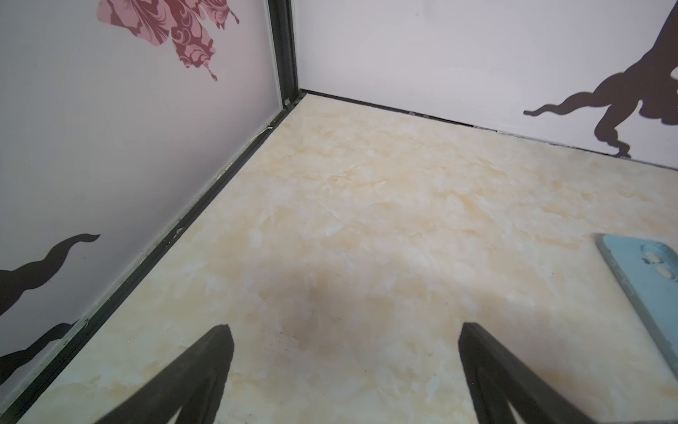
Prompt: Find the distance between the point at column 432, row 405 and the camera.
Response: 18.6 cm

Prompt: How far does the camera sit from the point at column 497, row 255?
Response: 26.7 cm

Prompt: The point at column 485, row 105 closer than 100 cm to the lens? Yes or no?
Response: yes

Prompt: How far away does the point at column 474, row 145 sit from the point where this was shot?
Response: 39.3 cm

